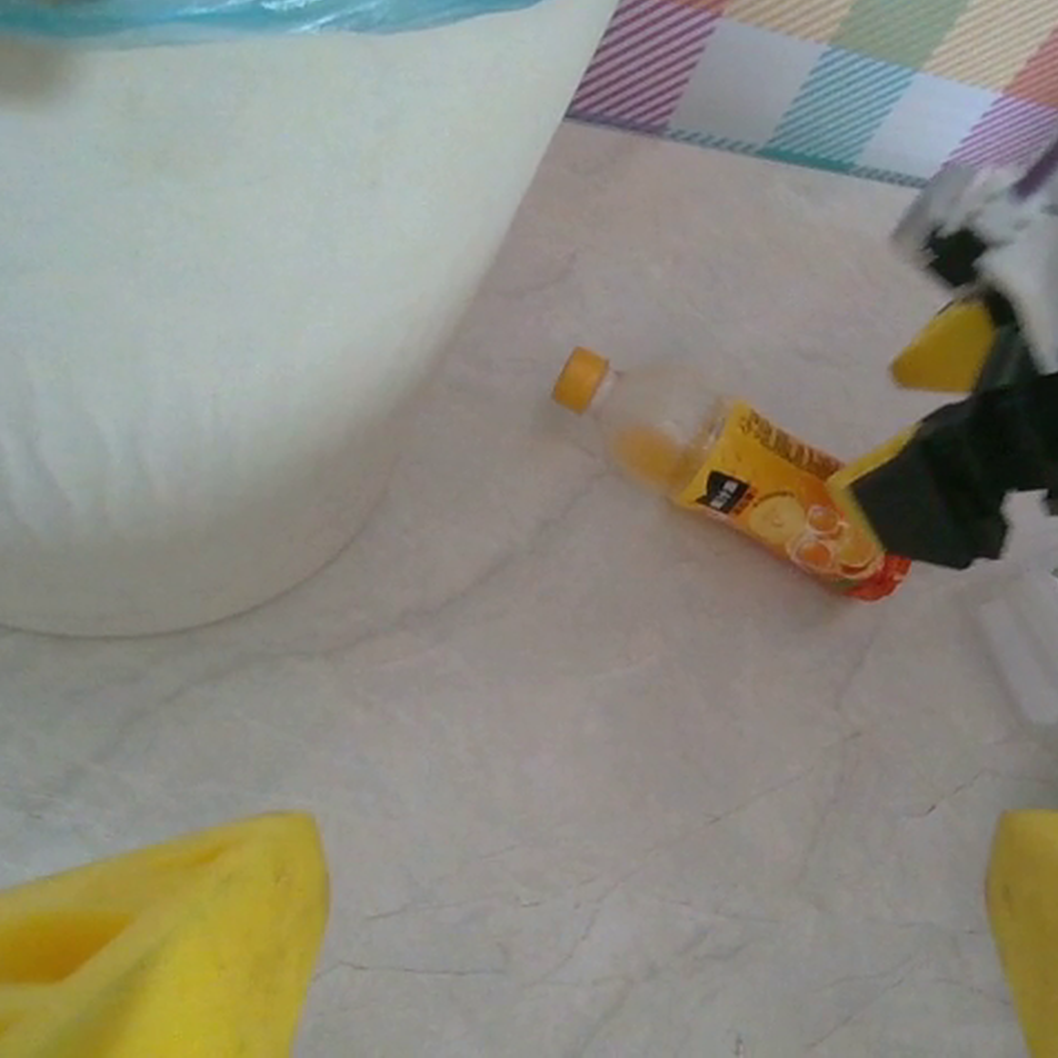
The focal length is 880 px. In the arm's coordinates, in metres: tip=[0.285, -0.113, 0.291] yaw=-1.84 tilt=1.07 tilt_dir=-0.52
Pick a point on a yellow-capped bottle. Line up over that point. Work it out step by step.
Yellow-capped bottle: pixel (679, 436)
Going straight down, the gripper lands at: (333, 1007)
Error right in the picture ≈ 0.118 m
Error up in the picture ≈ 0.253 m
Picture right, in the arm's axes = (cos(yaw), sin(yaw)) = (cos(-1.84), sin(-1.84)) = (-0.266, -0.964)
Picture up, in the arm's axes = (-sin(yaw), cos(yaw)) = (0.964, -0.266)
Move = error right × picture right + error up × picture up = 0.118 × (-0.266, -0.964) + 0.253 × (0.964, -0.266) = (0.213, -0.181) m
Target = tip + move = (0.285, -0.113) + (0.213, -0.181) = (0.498, -0.294) m
Length of the move = √(0.213² + (-0.181)²) = 0.280 m
Lined up to begin with (within 0.02 m)? 0.280 ≥ 0.02, so no
